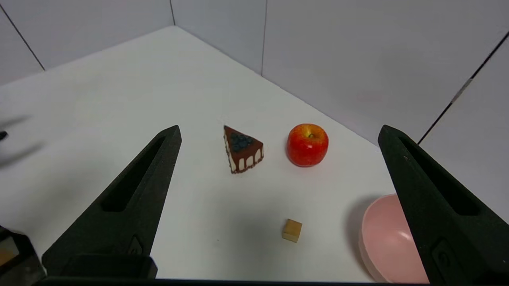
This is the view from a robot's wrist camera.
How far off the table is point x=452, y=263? approximately 34.0 centimetres
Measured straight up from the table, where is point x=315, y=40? approximately 15.4 centimetres
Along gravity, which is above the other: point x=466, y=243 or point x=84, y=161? point x=466, y=243
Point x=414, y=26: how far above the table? approximately 24.2 centimetres
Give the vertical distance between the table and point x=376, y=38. approximately 20.5 centimetres
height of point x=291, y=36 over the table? approximately 13.9 centimetres
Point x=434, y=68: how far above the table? approximately 19.7 centimetres
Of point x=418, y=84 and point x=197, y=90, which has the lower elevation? point x=197, y=90
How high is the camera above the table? approximately 41.0 centimetres
